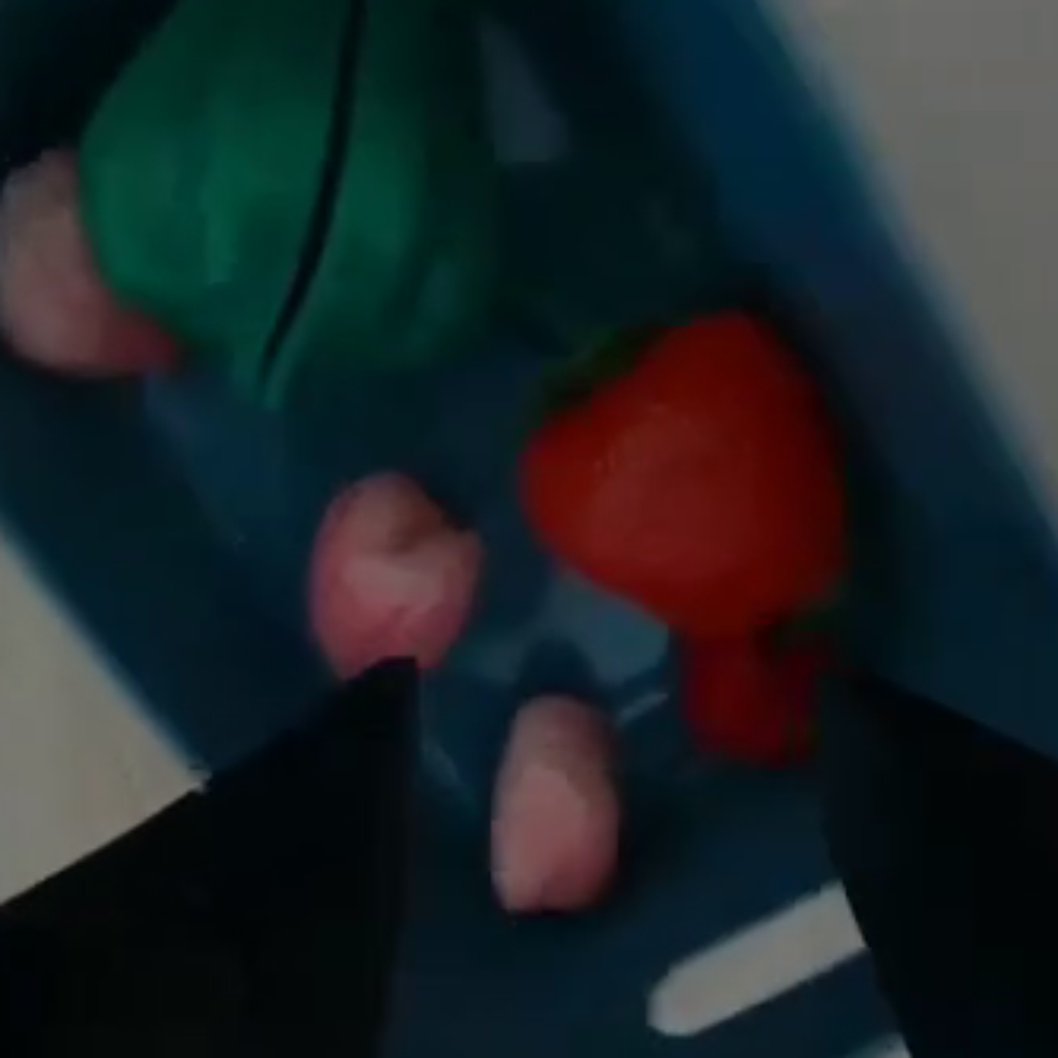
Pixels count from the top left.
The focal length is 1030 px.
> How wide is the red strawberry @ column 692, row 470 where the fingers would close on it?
It's about 0.036 meters across.
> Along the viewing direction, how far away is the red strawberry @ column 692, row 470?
0.127 meters.
